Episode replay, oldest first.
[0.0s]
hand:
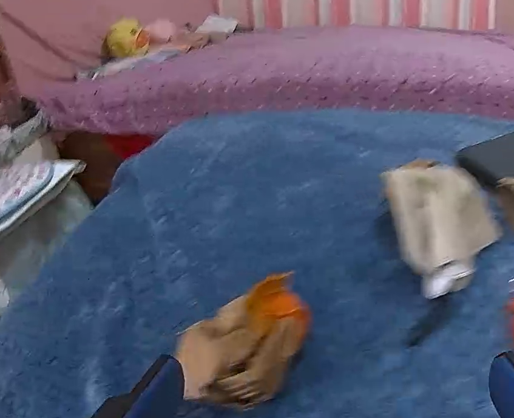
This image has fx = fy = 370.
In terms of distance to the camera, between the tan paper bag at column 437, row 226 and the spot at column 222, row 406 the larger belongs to the tan paper bag at column 437, row 226.
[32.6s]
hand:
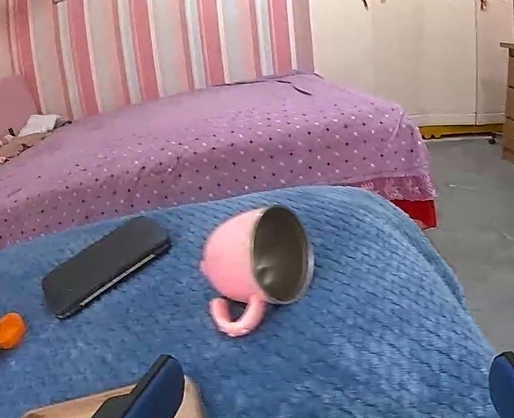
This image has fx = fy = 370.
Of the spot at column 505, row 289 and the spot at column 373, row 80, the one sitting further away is the spot at column 373, row 80.
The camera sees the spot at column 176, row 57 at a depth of 269.6 cm.
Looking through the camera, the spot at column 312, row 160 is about 99.6 cm away.
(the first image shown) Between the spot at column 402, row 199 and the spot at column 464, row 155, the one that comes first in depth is the spot at column 402, row 199.
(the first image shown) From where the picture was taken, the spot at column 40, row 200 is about 57.5 cm away.
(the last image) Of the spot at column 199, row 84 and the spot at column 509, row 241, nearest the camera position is the spot at column 509, row 241.
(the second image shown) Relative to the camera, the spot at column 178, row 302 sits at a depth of 32.4 cm.
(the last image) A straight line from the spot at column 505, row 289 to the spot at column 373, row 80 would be 170.8 cm long.
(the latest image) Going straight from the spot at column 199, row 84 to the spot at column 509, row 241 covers 240.1 cm.
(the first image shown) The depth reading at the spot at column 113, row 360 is 18.4 cm.
